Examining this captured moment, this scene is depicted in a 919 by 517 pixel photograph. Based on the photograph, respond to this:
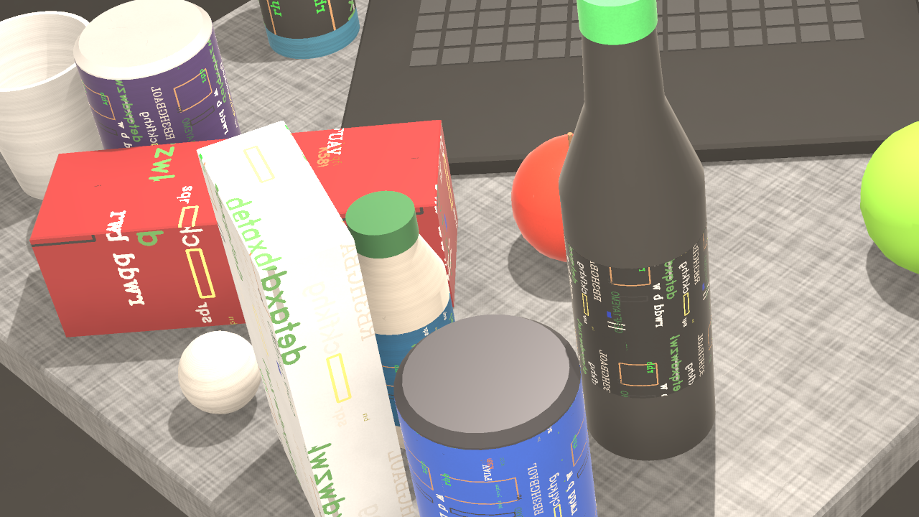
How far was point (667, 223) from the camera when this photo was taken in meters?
0.687

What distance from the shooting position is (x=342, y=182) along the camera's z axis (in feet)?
2.780

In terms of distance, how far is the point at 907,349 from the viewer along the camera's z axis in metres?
0.805

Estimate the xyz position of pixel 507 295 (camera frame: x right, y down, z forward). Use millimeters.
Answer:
(25, 19, 870)

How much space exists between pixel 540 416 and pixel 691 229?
10.7 cm

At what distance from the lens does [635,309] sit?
2.342ft

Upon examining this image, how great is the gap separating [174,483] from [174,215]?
13.2 centimetres

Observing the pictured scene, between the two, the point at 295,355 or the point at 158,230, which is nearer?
the point at 295,355

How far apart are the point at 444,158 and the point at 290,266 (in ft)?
0.812

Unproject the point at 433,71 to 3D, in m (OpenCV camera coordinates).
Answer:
(-0.015, -0.110, 1.011)

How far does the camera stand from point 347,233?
648mm

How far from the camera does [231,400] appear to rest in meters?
0.811

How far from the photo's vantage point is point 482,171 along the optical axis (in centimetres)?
94.6

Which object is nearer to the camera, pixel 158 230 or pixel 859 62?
pixel 158 230

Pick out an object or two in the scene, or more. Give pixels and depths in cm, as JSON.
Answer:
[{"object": "bottle", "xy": [636, 245], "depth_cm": 69.1}, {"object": "cup", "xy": [45, 104], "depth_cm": 93.1}]

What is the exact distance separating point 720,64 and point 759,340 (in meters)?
0.217

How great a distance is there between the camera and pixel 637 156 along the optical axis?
26.54 inches

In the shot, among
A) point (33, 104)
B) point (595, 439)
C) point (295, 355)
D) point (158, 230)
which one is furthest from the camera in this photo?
point (33, 104)
